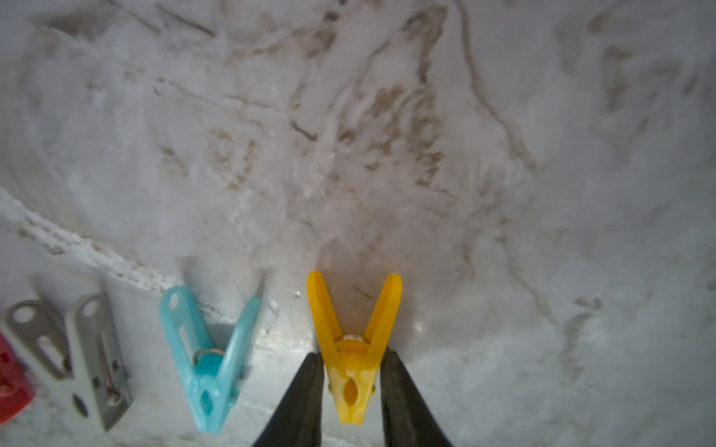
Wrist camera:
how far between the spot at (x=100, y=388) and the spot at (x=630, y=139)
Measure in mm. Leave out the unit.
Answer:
197
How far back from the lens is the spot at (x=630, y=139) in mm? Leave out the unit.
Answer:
72
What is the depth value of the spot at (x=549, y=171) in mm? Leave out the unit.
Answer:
76
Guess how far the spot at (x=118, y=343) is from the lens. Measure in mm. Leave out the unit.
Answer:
101
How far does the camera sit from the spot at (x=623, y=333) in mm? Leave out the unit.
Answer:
90
